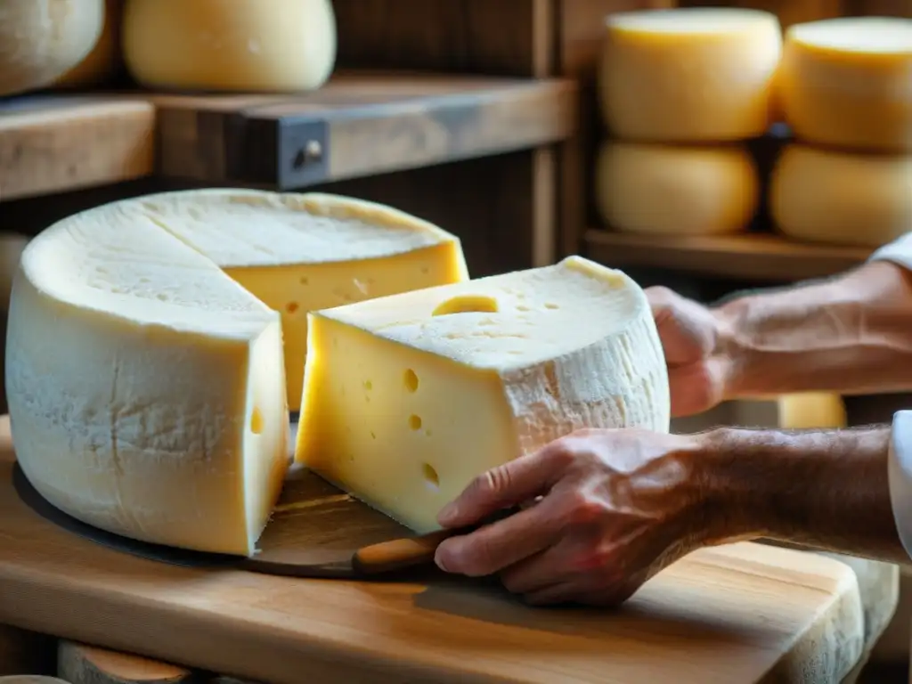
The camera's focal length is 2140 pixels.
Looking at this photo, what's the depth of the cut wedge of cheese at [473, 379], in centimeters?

133.1 centimeters

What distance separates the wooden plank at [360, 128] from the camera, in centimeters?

170.3 centimeters

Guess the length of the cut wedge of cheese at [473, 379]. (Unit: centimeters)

24.2 centimeters

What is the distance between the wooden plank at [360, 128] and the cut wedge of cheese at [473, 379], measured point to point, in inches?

16.8 inches

